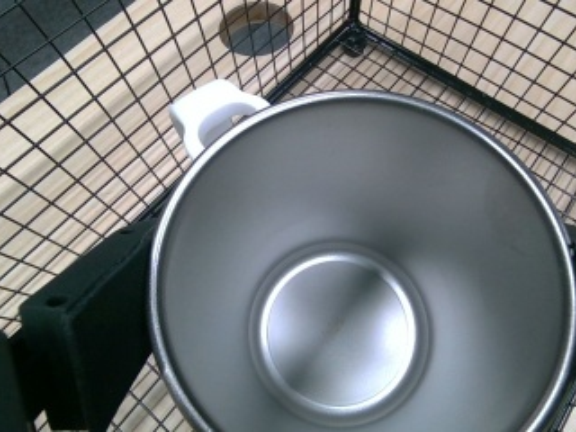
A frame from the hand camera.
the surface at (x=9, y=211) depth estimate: 21.8cm
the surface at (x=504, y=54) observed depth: 23.8cm
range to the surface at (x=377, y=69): 23.9cm
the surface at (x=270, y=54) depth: 25.4cm
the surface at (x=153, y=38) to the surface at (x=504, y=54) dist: 22.8cm
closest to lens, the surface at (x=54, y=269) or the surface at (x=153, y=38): the surface at (x=54, y=269)
